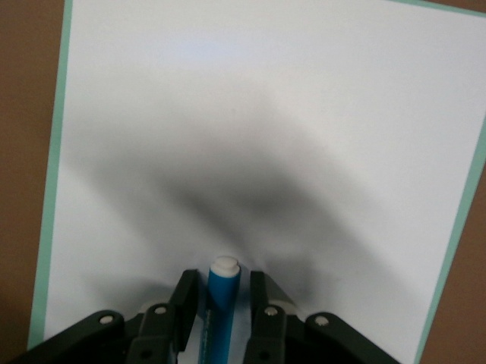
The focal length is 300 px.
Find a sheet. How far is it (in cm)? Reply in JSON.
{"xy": [265, 114], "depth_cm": 14.9}
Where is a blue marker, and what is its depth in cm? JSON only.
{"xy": [225, 296], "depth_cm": 14.7}
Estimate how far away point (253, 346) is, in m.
0.09
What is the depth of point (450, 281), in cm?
15.9
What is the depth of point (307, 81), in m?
0.15
